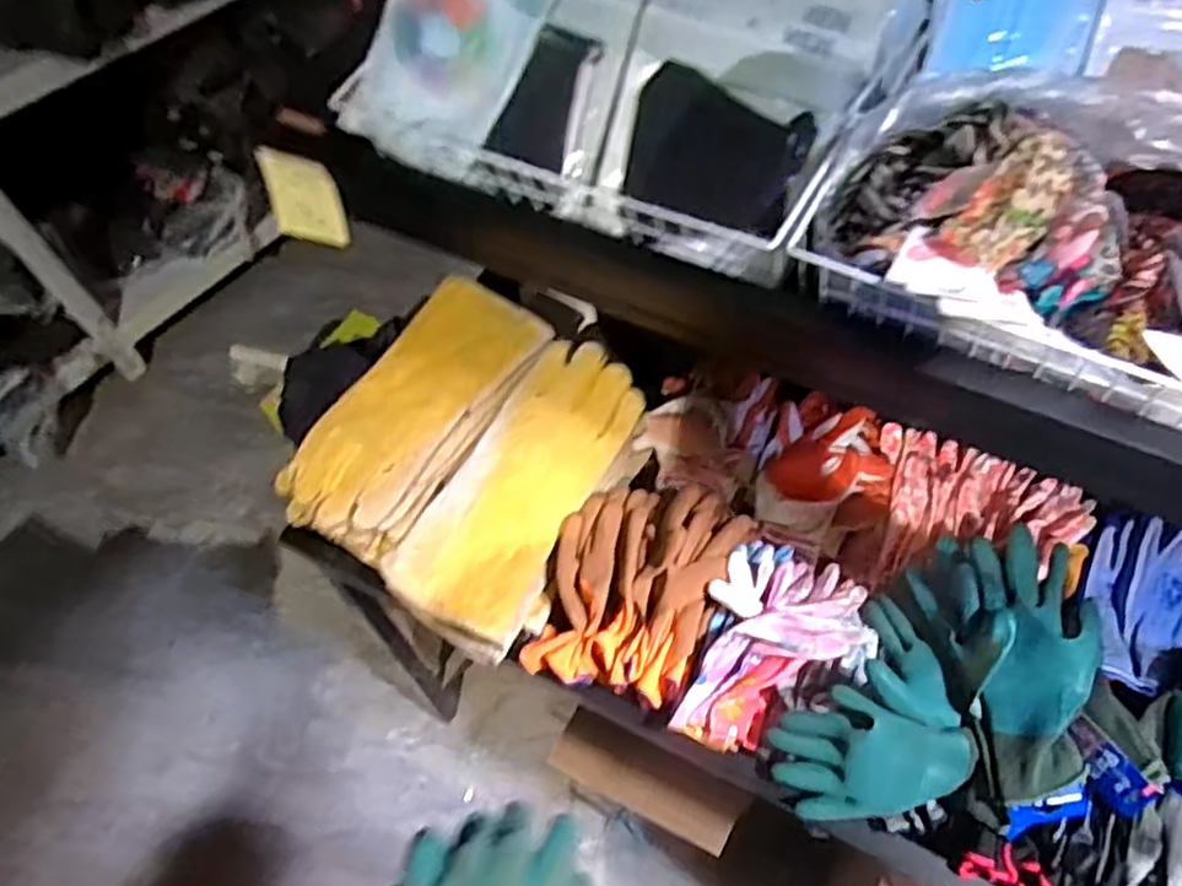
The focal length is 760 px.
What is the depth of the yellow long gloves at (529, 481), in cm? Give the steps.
Opposite edges: (625, 365), (429, 626)
Physical span ≈ 35.9 cm
Apparent span = √((625 − 429)² + (626 − 365)²) = 326 px
Depth = focal length × physical span ÷ apparent span = 760 × 35.9 ÷ 326 = 83.7 cm
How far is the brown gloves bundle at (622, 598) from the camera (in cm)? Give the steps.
Opposite edges: (694, 486), (618, 694)
Physical span ≈ 23.6 cm
Apparent span = √((694 − 618)² + (694 − 486)²) = 221 px
Depth = focal length × physical span ÷ apparent span = 760 × 23.6 ÷ 221 = 81.2 cm
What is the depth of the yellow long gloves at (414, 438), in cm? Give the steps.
Opposite edges: (501, 296), (319, 533)
Physical span ≈ 33.8 cm
Apparent span = √((501 − 319)² + (533 − 296)²) = 299 px
Depth = focal length × physical span ÷ apparent span = 760 × 33.8 ÷ 299 = 85.9 cm
